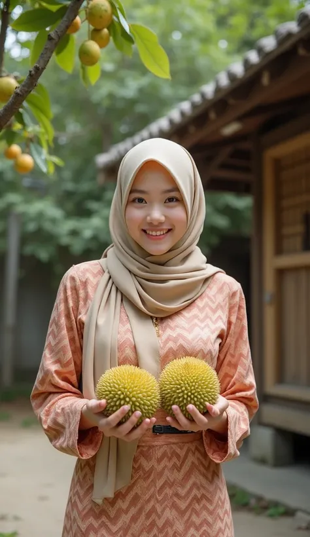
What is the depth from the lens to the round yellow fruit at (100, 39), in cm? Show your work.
Edges: (102, 29), (102, 48)
Real size parallel to the image plane ≈ 5.9 cm
Size in pixels = 48 − 29 = 19 px
Focal length ≈ 600 px
Distance from the camera = focal length × real size ÷ size in pixels = 600 × 5.9 ÷ 19 = 186.3 cm
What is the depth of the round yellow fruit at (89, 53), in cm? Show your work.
Edges: (89, 39), (89, 66)
Real size parallel to the image plane ≈ 8.0 cm
Size in pixels = 66 − 39 = 27 px
Distance from the camera = focal length × real size ÷ size in pixels = 600 × 8.0 ÷ 27 = 177.8 cm
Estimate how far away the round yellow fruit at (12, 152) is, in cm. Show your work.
Edges: (6, 158), (19, 145)
Real size parallel to the image plane ≈ 6.9 cm
Size in pixels = √((19 − 6)² + (158 − 145)²) = 18 px
Distance from the camera = focal length × real size ÷ size in pixels = 600 × 6.9 ÷ 18 = 230.0 cm
